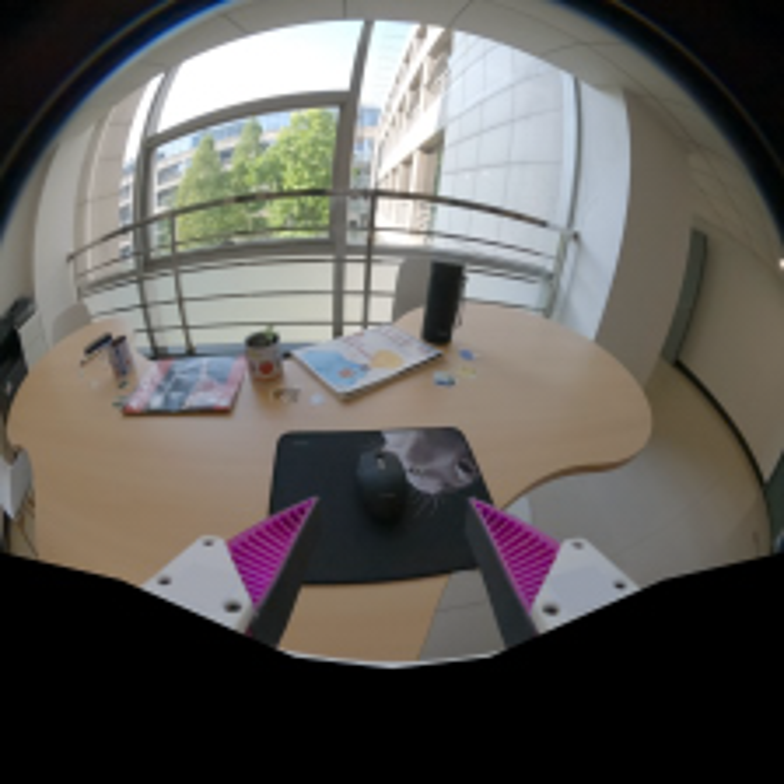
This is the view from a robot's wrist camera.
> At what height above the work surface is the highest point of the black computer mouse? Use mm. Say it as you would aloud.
forty-three millimetres
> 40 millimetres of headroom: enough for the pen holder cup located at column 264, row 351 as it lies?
nope
